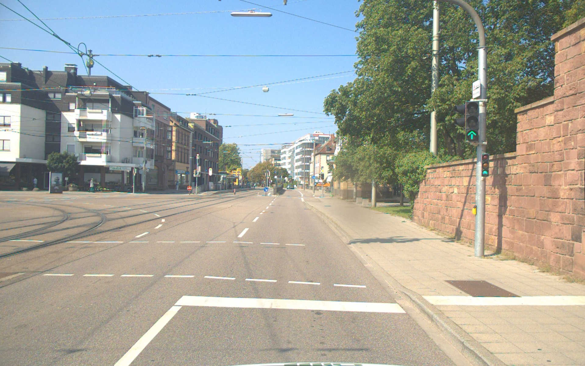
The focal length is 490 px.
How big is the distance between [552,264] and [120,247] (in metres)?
9.17

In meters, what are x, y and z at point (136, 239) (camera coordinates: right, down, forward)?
(-4.37, 1.54, 13.40)

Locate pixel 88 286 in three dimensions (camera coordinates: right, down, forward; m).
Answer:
(-3.04, 1.48, 7.16)

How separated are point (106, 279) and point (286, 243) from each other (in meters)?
5.75

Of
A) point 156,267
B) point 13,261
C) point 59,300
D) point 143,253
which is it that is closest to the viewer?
point 59,300

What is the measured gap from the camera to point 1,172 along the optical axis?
188ft

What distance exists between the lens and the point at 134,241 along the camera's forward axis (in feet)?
42.1

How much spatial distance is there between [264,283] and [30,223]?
47.2 ft

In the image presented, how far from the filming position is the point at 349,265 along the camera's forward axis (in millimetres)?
9705

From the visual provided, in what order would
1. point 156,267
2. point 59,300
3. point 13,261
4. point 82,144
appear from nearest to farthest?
point 59,300 → point 156,267 → point 13,261 → point 82,144

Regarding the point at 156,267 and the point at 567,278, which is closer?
the point at 567,278

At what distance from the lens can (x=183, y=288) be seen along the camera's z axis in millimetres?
7088

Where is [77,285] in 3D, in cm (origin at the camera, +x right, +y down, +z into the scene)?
(-330, 150, 738)

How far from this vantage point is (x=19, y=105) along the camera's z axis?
198ft

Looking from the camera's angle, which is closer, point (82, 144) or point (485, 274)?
point (485, 274)

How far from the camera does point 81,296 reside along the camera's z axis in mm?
6627

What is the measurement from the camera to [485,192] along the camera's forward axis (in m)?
10.4

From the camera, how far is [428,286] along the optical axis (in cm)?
743

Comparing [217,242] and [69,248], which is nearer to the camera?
[69,248]

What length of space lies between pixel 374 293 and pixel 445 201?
338 inches

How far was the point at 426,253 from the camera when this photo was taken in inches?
436

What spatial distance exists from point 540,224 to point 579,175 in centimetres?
158

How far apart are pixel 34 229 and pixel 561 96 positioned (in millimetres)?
15190
